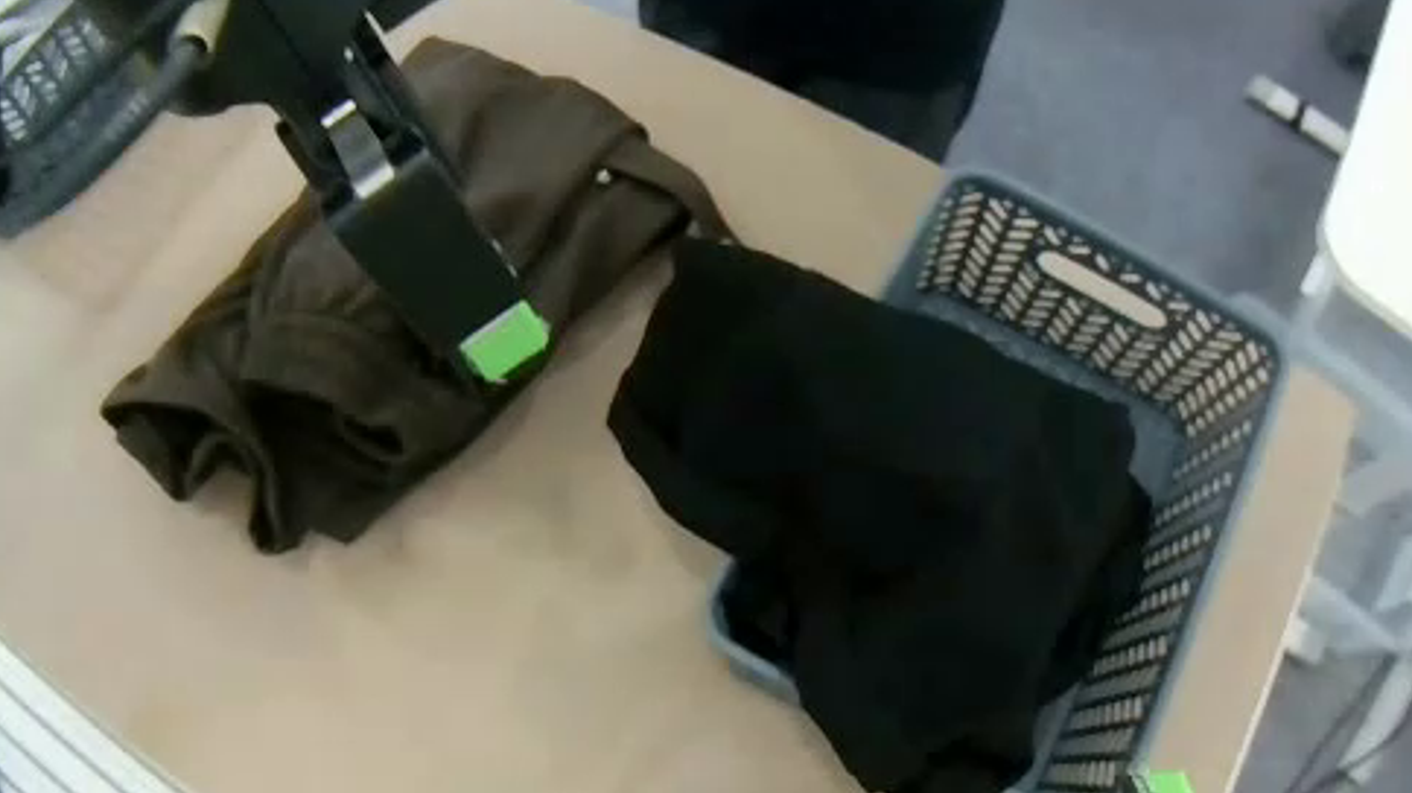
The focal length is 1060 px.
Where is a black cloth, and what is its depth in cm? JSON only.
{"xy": [932, 511], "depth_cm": 43.6}
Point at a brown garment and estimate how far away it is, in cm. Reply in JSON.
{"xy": [296, 380], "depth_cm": 51.2}
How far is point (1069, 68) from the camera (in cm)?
186.4
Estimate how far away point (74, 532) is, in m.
0.551
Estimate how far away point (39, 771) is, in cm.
62.8
